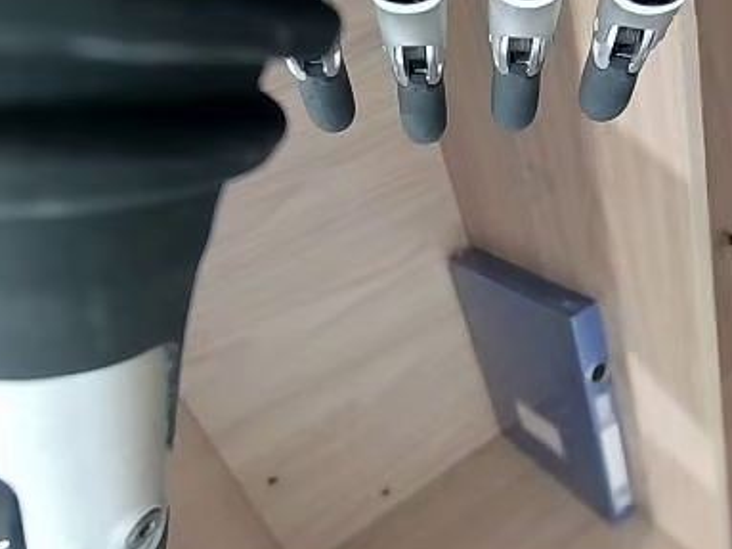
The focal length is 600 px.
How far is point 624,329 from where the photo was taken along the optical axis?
20.67 inches

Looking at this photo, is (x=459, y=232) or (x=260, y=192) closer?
(x=260, y=192)

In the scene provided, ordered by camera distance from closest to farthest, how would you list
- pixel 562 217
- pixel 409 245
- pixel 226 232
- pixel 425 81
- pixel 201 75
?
pixel 201 75
pixel 425 81
pixel 562 217
pixel 226 232
pixel 409 245

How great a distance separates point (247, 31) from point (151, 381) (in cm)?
6.7

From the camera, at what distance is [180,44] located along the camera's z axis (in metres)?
0.063

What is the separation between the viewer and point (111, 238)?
0.267ft

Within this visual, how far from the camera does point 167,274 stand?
9.2 centimetres

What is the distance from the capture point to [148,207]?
80mm

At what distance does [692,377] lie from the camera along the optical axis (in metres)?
0.482

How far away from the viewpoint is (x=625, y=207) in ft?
1.471

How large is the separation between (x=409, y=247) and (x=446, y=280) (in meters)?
0.074

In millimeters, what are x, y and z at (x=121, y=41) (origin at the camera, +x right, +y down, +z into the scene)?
(-24, -23, 60)

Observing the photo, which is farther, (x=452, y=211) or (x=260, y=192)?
(x=452, y=211)

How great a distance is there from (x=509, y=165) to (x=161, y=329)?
1.606 feet

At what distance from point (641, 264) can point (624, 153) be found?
0.095 metres

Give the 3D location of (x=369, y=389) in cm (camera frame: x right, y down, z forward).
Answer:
(0.4, 14.0, 74.7)

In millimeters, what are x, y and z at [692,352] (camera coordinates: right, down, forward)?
(258, 62, 468)

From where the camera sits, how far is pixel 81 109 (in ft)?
0.208

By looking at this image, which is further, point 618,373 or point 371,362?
point 371,362

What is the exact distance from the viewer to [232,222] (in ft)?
1.952

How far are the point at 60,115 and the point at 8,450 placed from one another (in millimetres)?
70

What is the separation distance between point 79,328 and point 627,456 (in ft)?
2.121

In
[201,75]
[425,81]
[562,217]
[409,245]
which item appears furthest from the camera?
[409,245]
